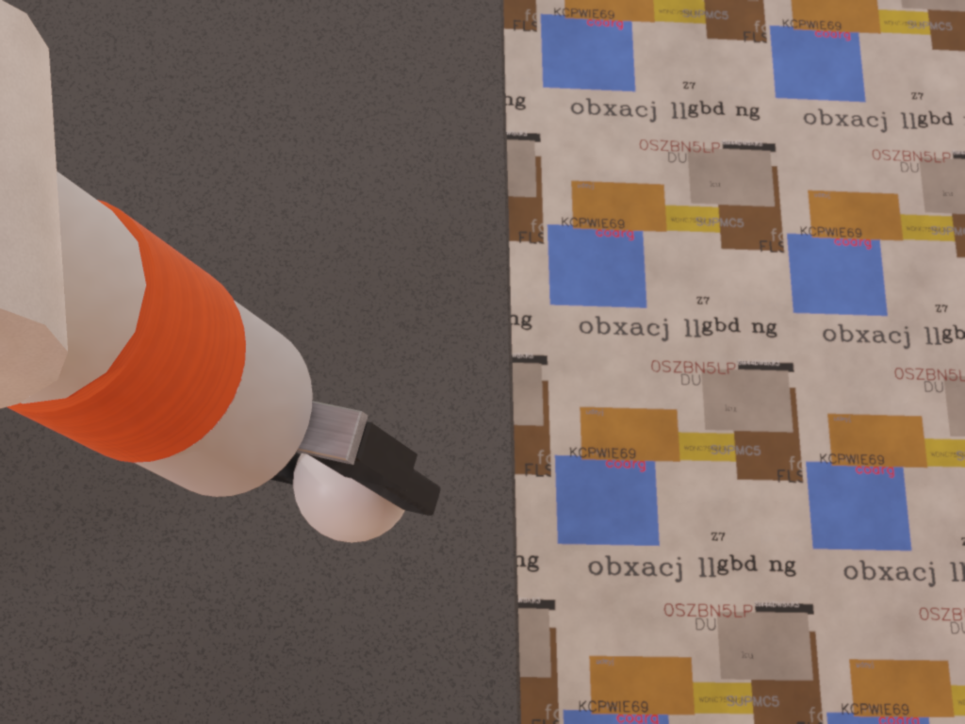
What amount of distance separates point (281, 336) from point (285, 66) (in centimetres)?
38.6

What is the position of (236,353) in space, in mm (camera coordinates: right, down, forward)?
(-71, -3, 580)

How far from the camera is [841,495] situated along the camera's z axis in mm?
1700

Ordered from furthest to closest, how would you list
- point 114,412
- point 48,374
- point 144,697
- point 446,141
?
point 446,141, point 144,697, point 114,412, point 48,374

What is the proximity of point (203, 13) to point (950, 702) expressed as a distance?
937mm

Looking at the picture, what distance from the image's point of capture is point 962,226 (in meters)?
1.814

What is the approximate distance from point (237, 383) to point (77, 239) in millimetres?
93

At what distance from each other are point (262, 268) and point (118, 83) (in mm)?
120

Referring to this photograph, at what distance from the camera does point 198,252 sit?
37.41 inches

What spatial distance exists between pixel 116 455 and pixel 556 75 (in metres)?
1.286

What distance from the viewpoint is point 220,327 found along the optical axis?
572mm

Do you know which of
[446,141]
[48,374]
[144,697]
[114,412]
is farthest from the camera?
[446,141]

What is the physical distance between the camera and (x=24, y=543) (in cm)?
88.7

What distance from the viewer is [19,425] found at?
907 millimetres

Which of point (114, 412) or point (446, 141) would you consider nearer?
point (114, 412)

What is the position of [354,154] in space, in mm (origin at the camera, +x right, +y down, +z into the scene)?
(-62, -100, 980)

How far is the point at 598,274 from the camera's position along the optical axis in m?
1.753

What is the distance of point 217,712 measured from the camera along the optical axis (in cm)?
86.8

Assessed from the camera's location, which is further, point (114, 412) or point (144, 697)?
point (144, 697)

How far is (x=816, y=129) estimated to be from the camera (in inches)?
72.24

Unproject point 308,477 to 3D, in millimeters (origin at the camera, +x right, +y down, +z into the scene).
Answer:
(-62, 41, 720)

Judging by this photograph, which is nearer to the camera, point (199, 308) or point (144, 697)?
point (199, 308)

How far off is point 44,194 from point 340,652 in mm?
445
